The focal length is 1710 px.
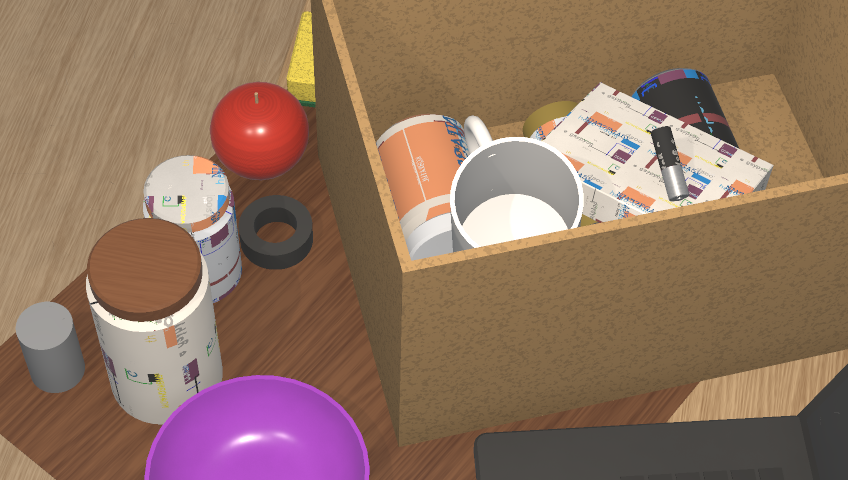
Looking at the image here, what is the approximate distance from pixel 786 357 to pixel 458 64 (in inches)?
12.56

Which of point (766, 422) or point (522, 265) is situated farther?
point (766, 422)

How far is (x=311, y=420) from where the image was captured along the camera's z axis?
1170 mm

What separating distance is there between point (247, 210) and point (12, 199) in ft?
3.386

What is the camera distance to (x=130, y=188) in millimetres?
2231

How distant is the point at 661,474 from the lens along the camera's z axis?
1159mm

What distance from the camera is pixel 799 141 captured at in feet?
4.382

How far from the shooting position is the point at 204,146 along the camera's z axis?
2272 mm

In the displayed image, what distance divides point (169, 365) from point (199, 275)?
0.072 metres

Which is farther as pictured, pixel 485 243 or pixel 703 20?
pixel 703 20

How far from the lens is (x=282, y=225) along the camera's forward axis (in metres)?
1.283

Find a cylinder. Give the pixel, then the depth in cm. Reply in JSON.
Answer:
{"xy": [50, 347], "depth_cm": 115.1}

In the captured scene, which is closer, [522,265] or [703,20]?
[522,265]

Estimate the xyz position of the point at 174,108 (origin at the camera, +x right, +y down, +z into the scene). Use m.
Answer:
(-0.337, -0.177, 2.307)

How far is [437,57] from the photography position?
1.250m

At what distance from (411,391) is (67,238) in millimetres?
1159

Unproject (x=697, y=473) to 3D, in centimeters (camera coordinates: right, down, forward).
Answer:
(18.6, 15.8, 116.0)

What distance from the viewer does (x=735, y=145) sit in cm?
126.2
